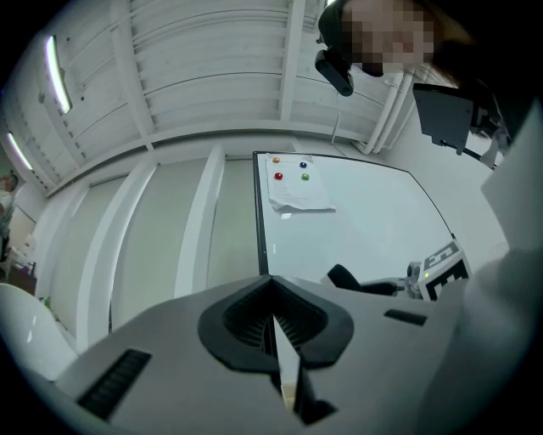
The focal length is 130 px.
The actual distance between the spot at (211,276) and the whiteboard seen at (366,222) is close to 80.3 centimeters.
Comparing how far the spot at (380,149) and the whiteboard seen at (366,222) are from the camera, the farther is the spot at (380,149).
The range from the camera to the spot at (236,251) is 77.6 centimeters.
